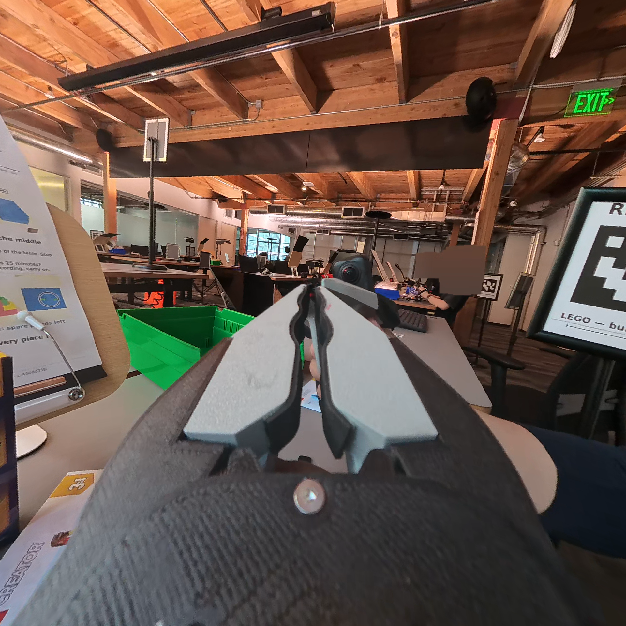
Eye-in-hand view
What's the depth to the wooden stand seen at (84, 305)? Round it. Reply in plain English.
Seen from the camera, the wooden stand seen at (84, 305) lies at a depth of 0.3 metres.
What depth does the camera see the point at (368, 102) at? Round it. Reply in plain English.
The camera sees the point at (368, 102) at a depth of 3.5 metres.
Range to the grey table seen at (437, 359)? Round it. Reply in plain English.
Judging by eye, the grey table seen at (437, 359) is 0.7 metres from the camera.
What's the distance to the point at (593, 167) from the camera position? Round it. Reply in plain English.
Judging by eye, the point at (593, 167) is 3.8 metres from the camera.
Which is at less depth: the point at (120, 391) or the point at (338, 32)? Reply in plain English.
Of the point at (120, 391) and the point at (338, 32), nearest the camera position is the point at (120, 391).
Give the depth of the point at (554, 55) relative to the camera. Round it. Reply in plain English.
From where the picture was taken, the point at (554, 55) is about 2.3 metres away.
